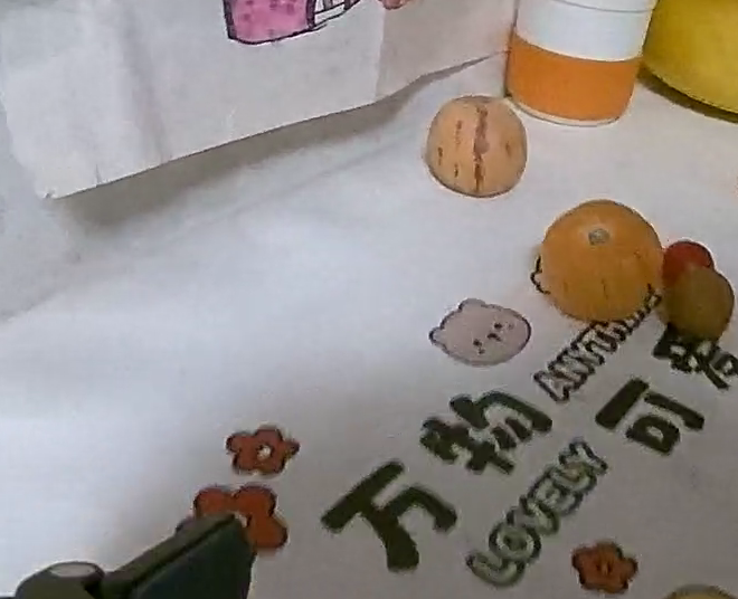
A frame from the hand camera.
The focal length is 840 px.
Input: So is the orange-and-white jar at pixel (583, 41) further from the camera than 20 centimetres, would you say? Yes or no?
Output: Yes.
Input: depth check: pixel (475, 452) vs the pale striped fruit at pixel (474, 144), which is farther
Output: pale striped fruit at pixel (474, 144)
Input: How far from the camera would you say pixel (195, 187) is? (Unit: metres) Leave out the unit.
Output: 0.345
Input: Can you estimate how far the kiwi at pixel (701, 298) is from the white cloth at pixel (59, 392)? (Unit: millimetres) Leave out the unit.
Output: 235
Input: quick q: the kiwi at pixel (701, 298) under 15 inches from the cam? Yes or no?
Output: Yes.
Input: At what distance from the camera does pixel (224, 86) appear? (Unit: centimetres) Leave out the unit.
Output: 32.2
